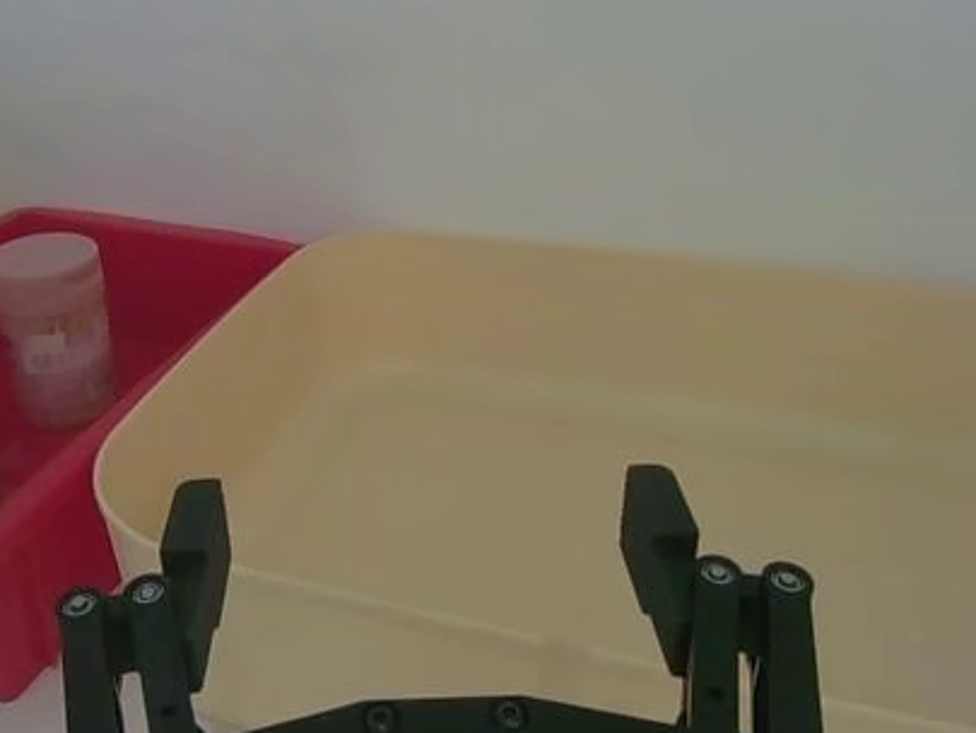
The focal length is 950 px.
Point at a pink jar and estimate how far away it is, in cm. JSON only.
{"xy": [42, 278], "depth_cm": 40.4}
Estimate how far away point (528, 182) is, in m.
0.444
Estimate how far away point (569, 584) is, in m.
0.352
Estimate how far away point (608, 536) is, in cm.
37.4
